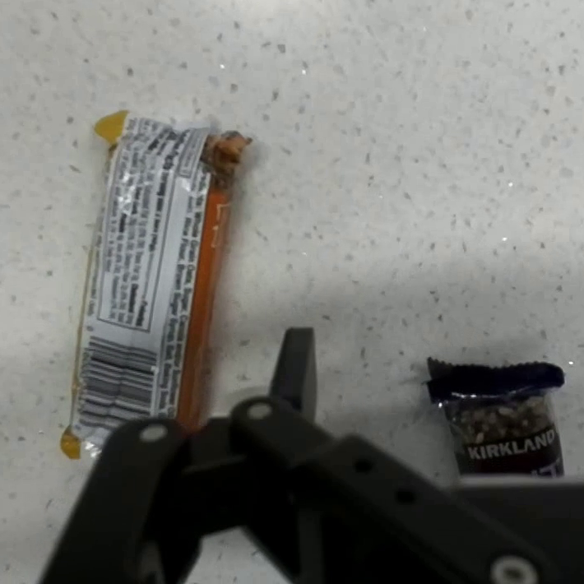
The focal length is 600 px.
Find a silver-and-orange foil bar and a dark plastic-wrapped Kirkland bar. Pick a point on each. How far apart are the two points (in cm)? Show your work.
Silver-and-orange foil bar: at (149, 272), depth ≈ 18.5 cm
Dark plastic-wrapped Kirkland bar: at (504, 424), depth ≈ 20.4 cm
Offset in the image plane ≈ 12.5 cm
Depth offset = 20.4 - 18.5 = 1.9 cm
Straight-line distance = √(offset in the image plane² + depth offset²) = √(12.5² + 1.9²) = 12.6 cm
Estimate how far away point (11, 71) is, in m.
0.198
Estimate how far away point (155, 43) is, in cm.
19.4
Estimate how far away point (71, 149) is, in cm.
20.3
